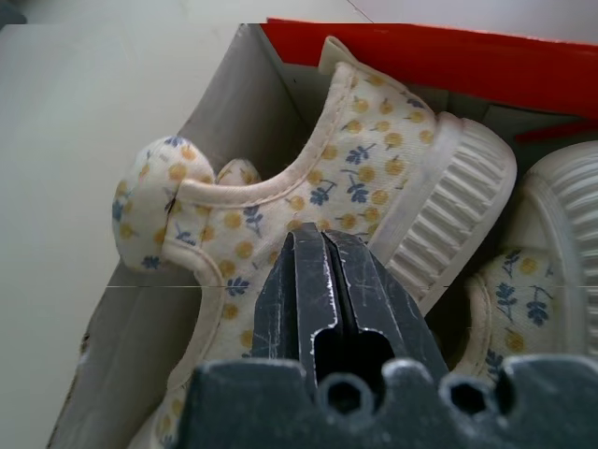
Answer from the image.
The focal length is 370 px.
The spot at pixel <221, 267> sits 0.11 m from the camera.
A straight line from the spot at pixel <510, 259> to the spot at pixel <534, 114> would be 0.05 m long.
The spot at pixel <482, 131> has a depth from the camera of 0.11 m.
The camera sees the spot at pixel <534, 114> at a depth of 0.12 m.
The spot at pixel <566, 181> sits 0.10 m from the camera.
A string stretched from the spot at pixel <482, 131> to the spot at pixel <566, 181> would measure 0.03 m.
